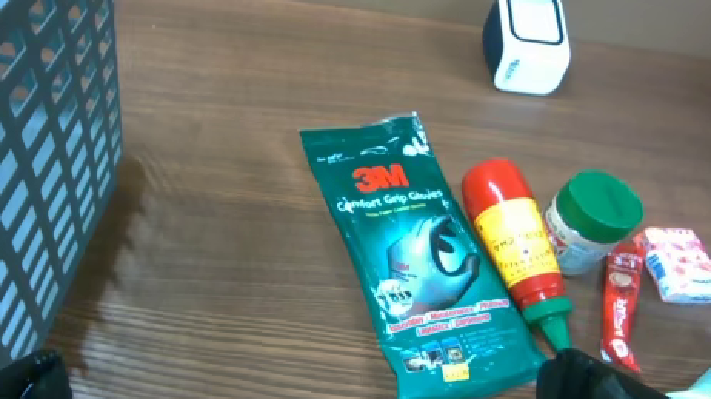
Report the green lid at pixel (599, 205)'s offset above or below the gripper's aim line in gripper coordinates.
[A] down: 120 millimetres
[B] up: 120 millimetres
[A] down: 120 millimetres
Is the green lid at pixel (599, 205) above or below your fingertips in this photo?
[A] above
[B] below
[A] above
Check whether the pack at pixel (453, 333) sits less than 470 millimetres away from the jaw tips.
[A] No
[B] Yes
[B] Yes
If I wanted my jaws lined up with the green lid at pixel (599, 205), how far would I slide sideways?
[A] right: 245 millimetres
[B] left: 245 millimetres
[A] right: 245 millimetres
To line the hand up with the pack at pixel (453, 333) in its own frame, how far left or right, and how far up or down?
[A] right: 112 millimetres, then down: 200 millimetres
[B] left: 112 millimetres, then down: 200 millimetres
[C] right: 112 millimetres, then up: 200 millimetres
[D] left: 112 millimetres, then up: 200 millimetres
[A] right: 112 millimetres, then down: 200 millimetres
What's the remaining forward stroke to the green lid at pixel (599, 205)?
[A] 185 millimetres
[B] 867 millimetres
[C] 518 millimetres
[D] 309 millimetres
[D] 309 millimetres
